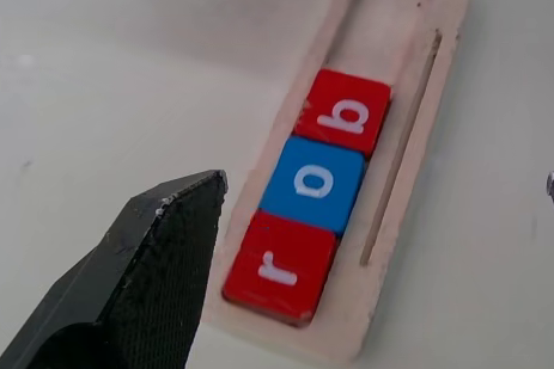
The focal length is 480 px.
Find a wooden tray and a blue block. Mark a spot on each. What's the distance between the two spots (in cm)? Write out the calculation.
Wooden tray: pixel (389, 28), depth ~ 20.9 cm
Blue block: pixel (312, 189), depth ~ 17.0 cm
Difference across the image ~ 7.5 cm
Depth difference = 20.9 - 17.0 = 3.9 cm
Total distance = sqrt(difference across the image**2 + depth difference**2) = sqrt(7.5**2 + 3.9**2) = 8.5 cm
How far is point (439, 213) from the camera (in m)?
0.17
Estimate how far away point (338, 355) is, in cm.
15.2
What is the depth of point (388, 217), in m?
0.17
